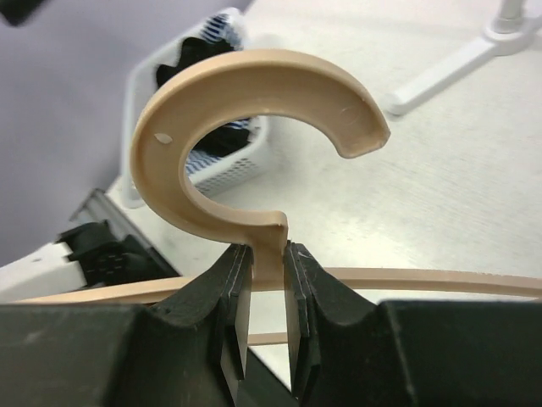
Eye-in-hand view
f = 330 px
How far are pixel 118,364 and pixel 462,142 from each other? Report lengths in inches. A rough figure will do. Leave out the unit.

19

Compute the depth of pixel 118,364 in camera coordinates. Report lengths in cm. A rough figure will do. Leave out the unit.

3

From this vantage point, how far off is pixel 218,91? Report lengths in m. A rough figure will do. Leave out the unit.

0.08

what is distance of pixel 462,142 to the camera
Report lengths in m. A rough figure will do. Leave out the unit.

0.43

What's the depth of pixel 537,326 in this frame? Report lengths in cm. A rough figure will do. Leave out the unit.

3

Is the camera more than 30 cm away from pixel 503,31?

Yes.

